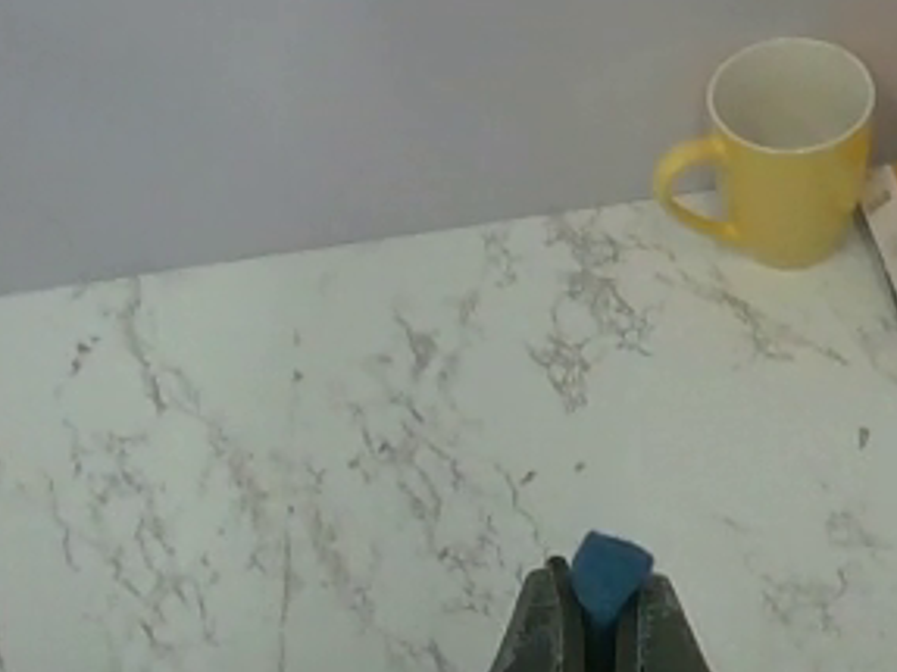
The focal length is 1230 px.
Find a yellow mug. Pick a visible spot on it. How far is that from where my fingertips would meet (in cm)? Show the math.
Where the fingertips would meet: at (606, 602), depth ≈ 14.9 cm
Yellow mug: at (792, 101), depth ≈ 63.5 cm
Forward = object depth - fingertip depth = 63.5 - 14.9 = 48.6 cm
Right of the fingertips ≈ 9.0 cm
Down from the fingertips ≈ -19.2 cm
Total distance = √(forward² + right² + down²) = √(48.6² + 9.0² + (-19.2)²) = 53.0 cm
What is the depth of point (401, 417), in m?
0.645
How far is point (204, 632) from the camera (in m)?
0.592
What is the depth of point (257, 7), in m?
0.572
